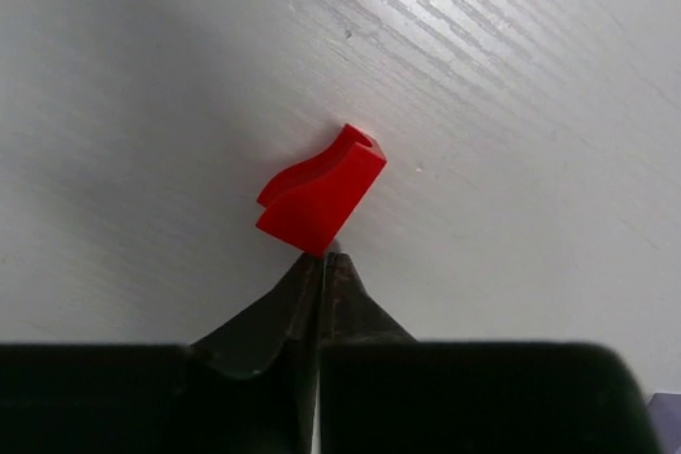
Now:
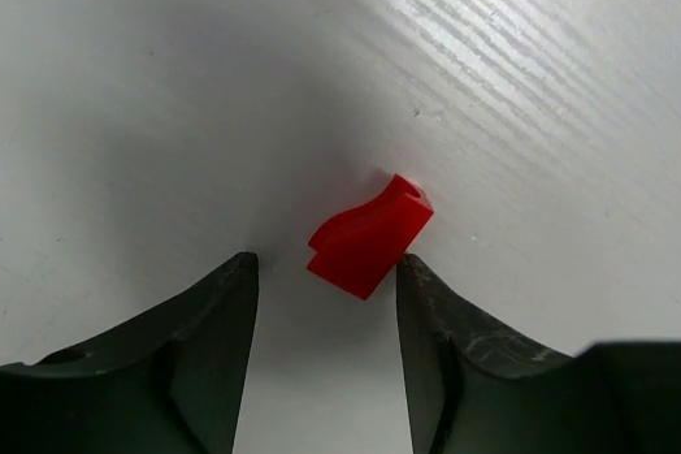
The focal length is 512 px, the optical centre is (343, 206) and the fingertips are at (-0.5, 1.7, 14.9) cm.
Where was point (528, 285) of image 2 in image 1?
[477, 216]
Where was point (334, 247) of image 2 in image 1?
[284, 204]
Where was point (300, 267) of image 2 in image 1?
[249, 222]
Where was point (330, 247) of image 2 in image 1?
[280, 204]
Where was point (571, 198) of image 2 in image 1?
[516, 121]
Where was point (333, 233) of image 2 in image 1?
[282, 188]
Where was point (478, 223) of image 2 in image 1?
[423, 153]
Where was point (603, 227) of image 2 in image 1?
[551, 150]
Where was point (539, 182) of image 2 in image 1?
[483, 106]
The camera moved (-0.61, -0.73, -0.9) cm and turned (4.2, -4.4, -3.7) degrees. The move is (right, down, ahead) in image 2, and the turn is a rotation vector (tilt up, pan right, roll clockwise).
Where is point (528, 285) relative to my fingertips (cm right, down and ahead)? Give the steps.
In image 1: (477, 216)
Lens distortion: small
Without the rotation = (477, 216) rotated by (-4.2, 4.4, 3.7) degrees = (519, 265)
Shift in y = 265 - 285 = -20 px
Pixels from centre = 265 - 206 = 59 px
Depth = (focal length * move down - pixels from centre * move ahead) / shift = (512 * (-0.73) - 59 * (-0.9)) / (-20) = (-373.76 - (-53.1)) / (-20) = -320.66 / (-20) = 16.0 cm
Right of the camera = (x - centre x) * depth / focal length = (528 - 343) * 16.0 / 512 = 5.8 cm
Down from the camera = (y - centre y) * depth / focal length = (285 - 206) * 16.0 / 512 = 2.5 cm
Offset = (right, down, depth) - fingertips = (5.8, 2.5, 16.0) - (-0.5, 1.7, 14.9) = (6.3, 0.8, 1.1) cm
Between the fingers? no
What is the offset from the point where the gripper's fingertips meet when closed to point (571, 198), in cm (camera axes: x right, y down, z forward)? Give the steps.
In image 1: (516, 121)
Lens distortion: small
Without the rotation = (516, 121) rotated by (-4.2, 4.4, 3.7) degrees = (563, 170)
Shift in y = 170 - 198 = -28 px
Pixels from centre = 170 - 206 = -36 px
Depth = (focal length * move down - pixels from centre * move ahead) / shift = (512 * (-0.73) - (-36) * (-0.9)) / (-28) = (-373.76 - 32.4) / (-28) = -406.16 / (-28) = 14.5 cm
Right of the camera = (x - centre x) * depth / focal length = (571 - 343) * 14.5 / 512 = 6.5 cm
Down from the camera = (y - centre y) * depth / focal length = (198 - 206) * 14.5 / 512 = -0.2 cm
Offset = (right, down, depth) - fingertips = (6.5, -0.2, 14.5) - (-0.5, 1.7, 14.9) = (7.0, -1.9, -0.4) cm
Between the fingers? no
